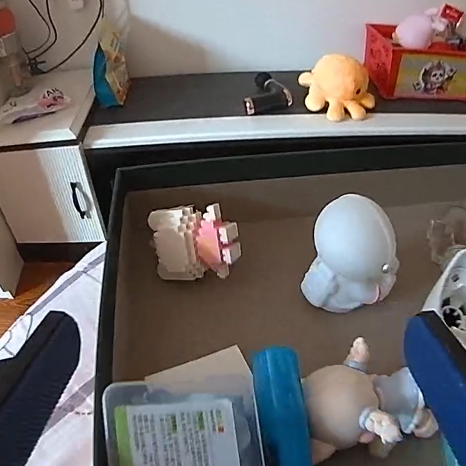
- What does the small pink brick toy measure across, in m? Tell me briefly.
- 0.049 metres
